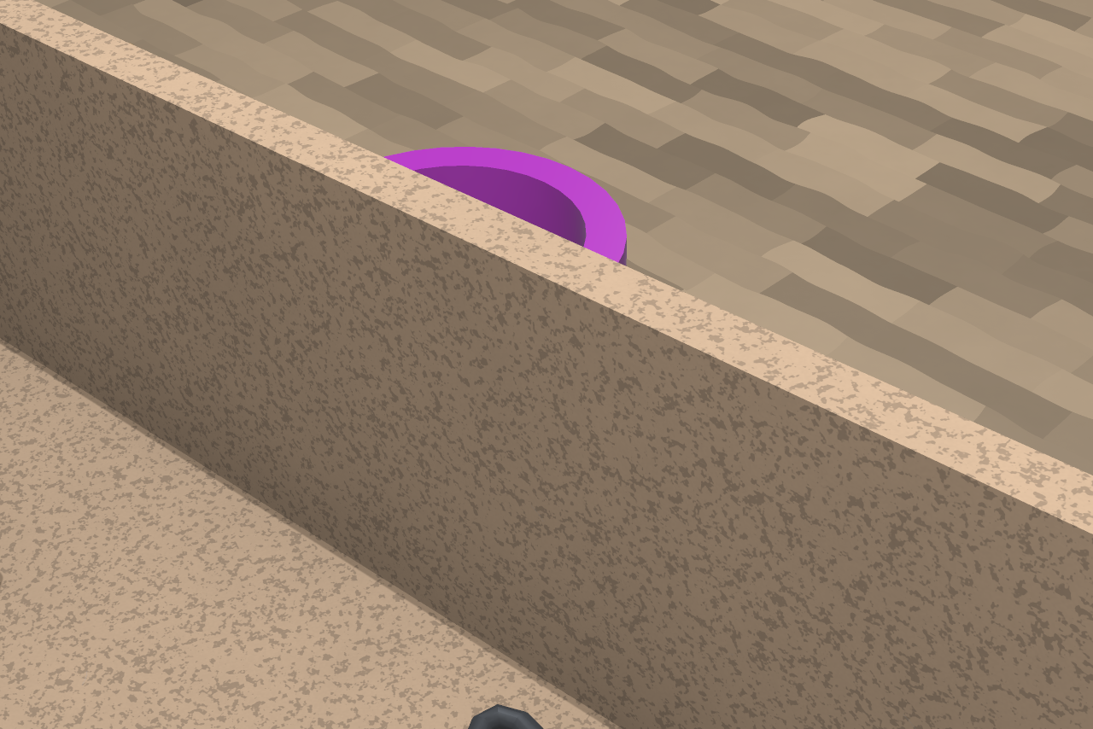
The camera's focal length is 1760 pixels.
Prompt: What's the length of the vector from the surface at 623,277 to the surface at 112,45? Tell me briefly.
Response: Close to 6.4in.

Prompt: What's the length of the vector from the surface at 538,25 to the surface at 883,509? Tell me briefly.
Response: Close to 71.4in.

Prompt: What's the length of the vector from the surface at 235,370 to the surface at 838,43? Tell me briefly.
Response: Close to 65.9in.

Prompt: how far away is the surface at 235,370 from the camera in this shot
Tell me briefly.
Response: Around 17.8in.

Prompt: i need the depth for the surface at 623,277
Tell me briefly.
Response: About 13.8in from the camera.

